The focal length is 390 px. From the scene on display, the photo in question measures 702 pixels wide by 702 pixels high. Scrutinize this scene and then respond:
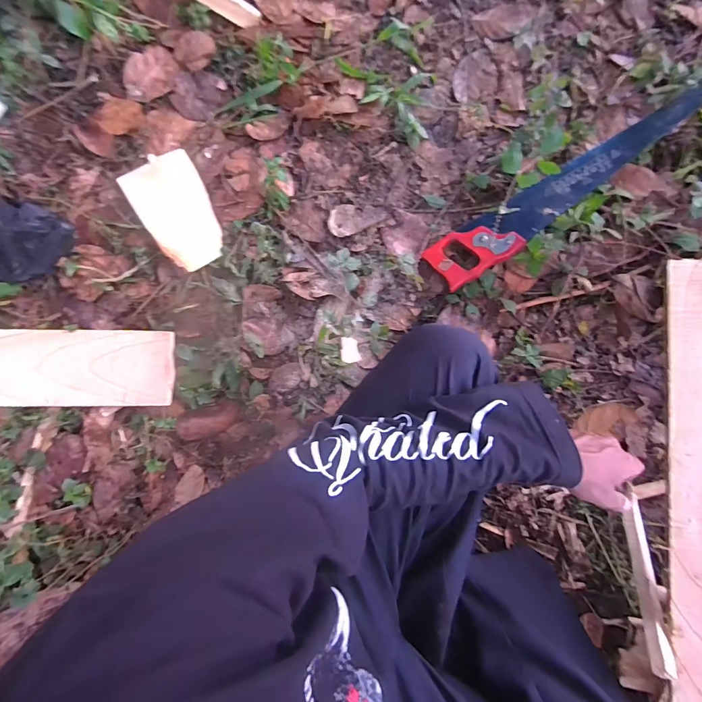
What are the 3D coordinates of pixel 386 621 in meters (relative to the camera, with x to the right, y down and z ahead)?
(0.041, 0.313, 0.455)

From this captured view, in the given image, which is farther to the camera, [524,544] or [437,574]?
[524,544]

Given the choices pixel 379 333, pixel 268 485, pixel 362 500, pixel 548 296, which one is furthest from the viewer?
pixel 548 296

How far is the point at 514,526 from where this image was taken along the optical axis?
0.624m

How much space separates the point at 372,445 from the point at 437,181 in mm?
524

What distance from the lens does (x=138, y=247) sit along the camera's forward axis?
677 millimetres

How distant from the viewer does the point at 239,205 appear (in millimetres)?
696

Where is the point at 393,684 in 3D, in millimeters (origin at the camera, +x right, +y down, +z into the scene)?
(47, 368, 435)

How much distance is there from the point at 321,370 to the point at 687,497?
50.7cm

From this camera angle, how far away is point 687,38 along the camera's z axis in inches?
26.09

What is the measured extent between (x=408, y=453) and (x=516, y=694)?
35.1 cm

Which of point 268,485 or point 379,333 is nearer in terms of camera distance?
point 268,485

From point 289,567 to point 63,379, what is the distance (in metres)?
0.604

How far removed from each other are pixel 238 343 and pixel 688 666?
0.731 meters

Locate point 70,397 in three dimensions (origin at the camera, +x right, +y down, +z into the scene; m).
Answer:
(-0.450, 0.074, 0.631)

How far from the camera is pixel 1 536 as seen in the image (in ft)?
2.017

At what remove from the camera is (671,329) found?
463 mm

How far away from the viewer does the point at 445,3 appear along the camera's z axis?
28.45 inches

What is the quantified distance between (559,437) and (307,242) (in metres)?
0.496

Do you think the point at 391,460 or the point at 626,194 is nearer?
the point at 391,460

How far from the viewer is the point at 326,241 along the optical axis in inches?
27.24

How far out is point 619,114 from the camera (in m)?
0.661

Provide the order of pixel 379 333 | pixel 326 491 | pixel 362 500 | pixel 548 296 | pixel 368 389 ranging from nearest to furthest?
pixel 326 491 < pixel 362 500 < pixel 368 389 < pixel 379 333 < pixel 548 296
